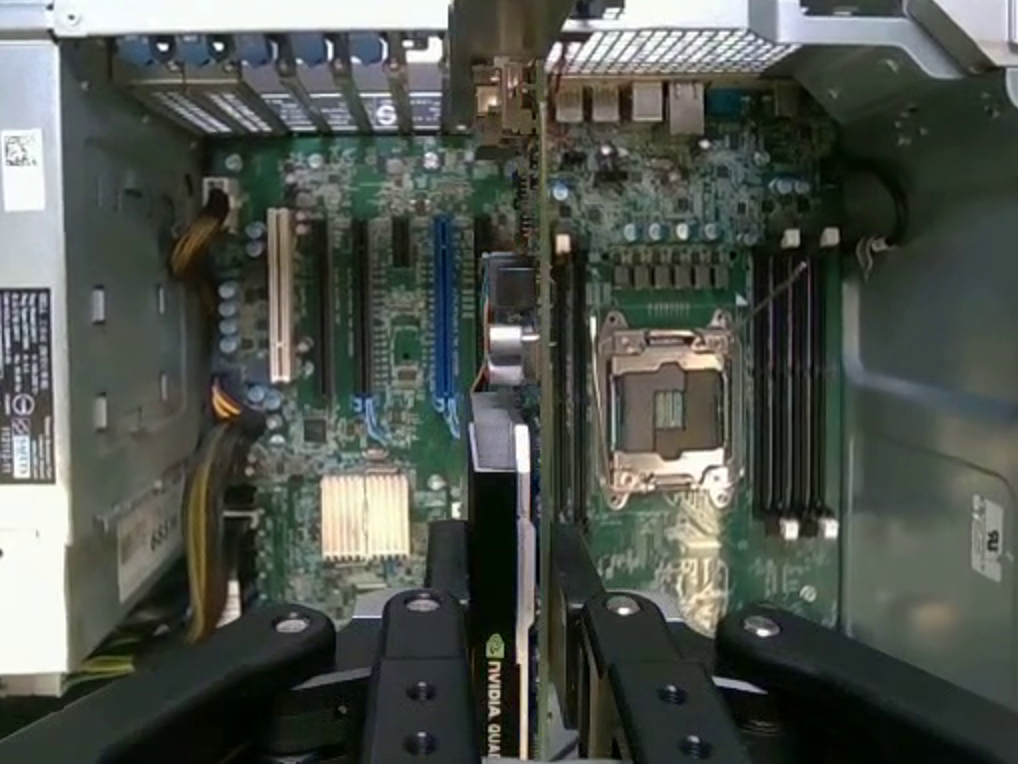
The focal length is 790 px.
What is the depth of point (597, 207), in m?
0.400
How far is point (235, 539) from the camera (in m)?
0.395
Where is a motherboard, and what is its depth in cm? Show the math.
Position in the image: (685, 197)
Edge pixels: (215, 367), (837, 352)
Size in pixels = sqrt((837 - 215)**2 + (367 - 352)**2) = 622 px
Actual size ~ 31.9 cm
Distance = focal length * actual size / size in pixels = 790 * 31.9 / 622 = 40.5 cm
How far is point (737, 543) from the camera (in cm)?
40.9
